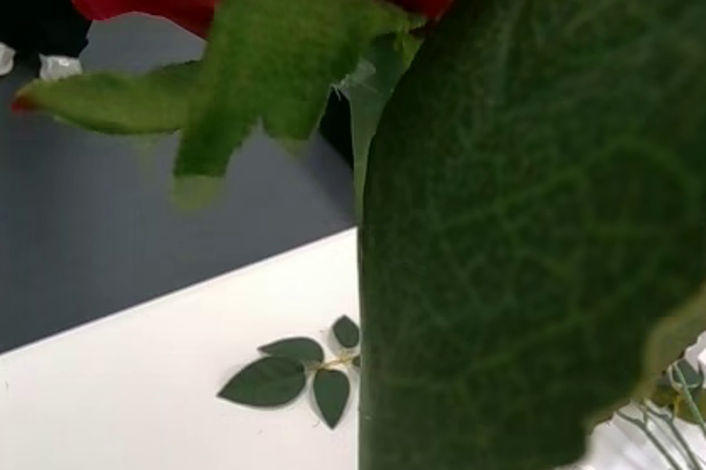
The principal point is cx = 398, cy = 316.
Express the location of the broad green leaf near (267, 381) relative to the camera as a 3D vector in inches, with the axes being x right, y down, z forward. (-4.3, 2.1, 21.7)
